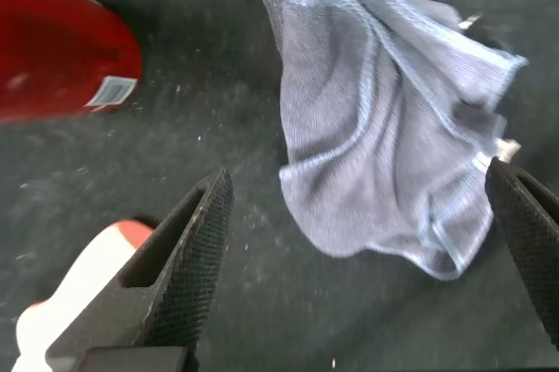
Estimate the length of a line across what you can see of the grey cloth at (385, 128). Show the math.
Real size: about 11.6 cm
Edges: (280, 107), (497, 152)
Size in the image = sqrt((497 - 280)^2 + (152 - 107)^2) = 222 px
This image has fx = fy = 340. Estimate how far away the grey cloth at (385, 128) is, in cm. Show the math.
Distance = focal length * real size / size in the image = 340 * 11.6 / 222 = 17.8 cm
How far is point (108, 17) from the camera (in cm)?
15.4
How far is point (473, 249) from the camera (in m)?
0.21
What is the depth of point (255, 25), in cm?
18.5
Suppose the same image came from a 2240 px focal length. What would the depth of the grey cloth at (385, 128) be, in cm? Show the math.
Distance = focal length * real size / size in the image = 2240 * 11.6 / 222 = 117.0 cm
